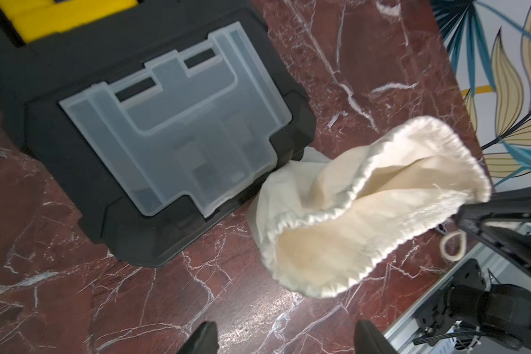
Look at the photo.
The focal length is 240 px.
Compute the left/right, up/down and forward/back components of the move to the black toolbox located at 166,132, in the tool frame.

Left 8.0 centimeters, up 5.2 centimeters and forward 9.8 centimeters.

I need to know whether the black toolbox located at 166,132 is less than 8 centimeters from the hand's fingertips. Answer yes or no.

No.

